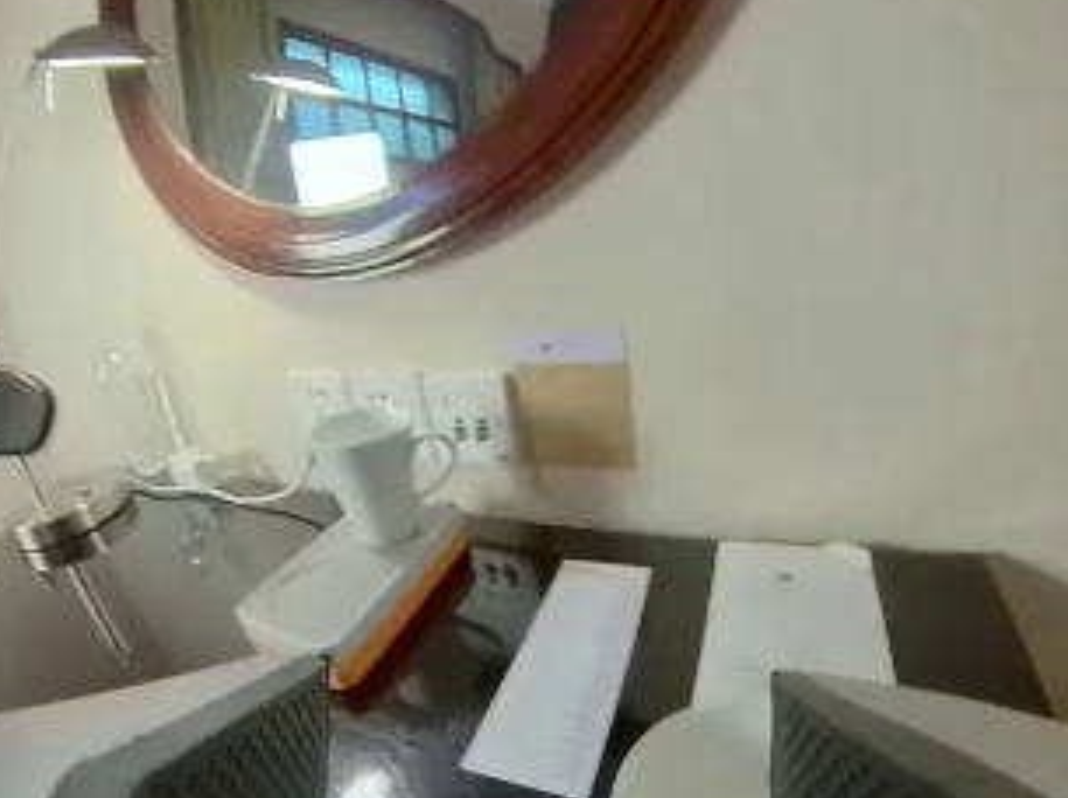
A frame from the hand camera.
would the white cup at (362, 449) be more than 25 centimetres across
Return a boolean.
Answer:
False
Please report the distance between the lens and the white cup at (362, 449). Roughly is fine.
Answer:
0.36 metres.
